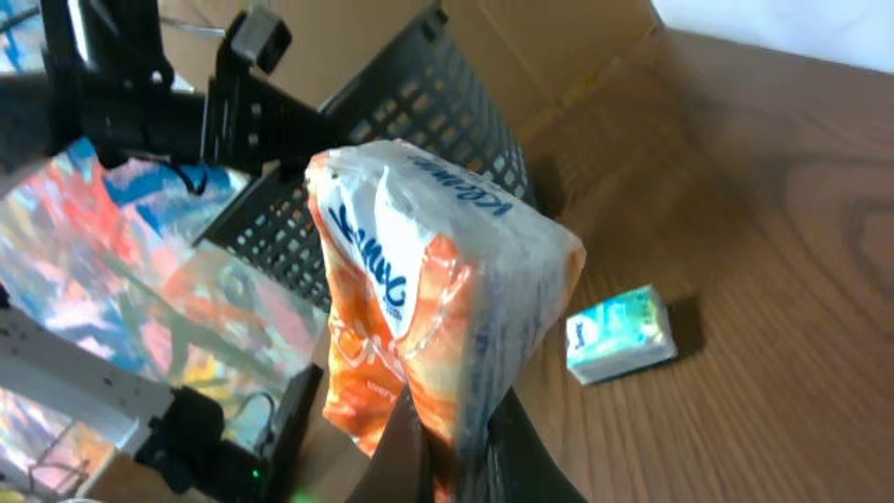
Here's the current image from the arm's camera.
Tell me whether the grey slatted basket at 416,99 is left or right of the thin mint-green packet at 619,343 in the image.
Left

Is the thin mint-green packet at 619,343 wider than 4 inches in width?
No

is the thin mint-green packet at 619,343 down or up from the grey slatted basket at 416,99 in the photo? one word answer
Down

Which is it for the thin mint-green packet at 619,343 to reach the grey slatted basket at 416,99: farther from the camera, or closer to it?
Farther

